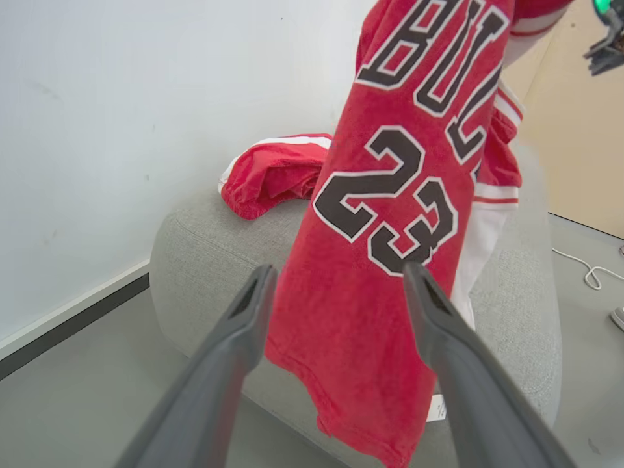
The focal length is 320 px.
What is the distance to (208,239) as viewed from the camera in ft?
1.365

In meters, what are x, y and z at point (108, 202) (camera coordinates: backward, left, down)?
(-0.605, 0.375, -0.058)

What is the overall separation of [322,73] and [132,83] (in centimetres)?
63.9

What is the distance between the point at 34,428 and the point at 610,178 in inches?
75.17

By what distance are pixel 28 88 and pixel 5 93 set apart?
0.093 feet

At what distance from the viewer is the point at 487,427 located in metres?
0.055

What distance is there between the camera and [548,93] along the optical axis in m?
1.219

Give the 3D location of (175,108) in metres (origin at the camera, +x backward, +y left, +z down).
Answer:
(-0.650, 0.270, -0.248)

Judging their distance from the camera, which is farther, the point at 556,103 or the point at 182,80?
the point at 556,103

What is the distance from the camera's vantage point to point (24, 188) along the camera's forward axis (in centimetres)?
48.3

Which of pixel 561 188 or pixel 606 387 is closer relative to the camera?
pixel 606 387

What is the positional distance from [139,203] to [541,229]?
29.67 inches

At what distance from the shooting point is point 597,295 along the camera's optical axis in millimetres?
965

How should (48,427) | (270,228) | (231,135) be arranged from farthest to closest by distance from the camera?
(231,135) > (48,427) > (270,228)

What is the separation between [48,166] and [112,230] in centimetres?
16.6

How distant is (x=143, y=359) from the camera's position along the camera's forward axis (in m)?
0.608

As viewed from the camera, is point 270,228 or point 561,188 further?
point 561,188

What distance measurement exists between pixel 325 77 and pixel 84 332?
38.24 inches

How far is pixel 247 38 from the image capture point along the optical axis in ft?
2.393

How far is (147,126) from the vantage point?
2.017 feet

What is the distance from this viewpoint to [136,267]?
71.7cm

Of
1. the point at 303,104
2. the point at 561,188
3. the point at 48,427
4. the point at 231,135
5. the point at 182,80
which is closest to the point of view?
the point at 48,427

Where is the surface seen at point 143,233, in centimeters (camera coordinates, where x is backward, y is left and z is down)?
(-70.1, 36.1, -0.1)
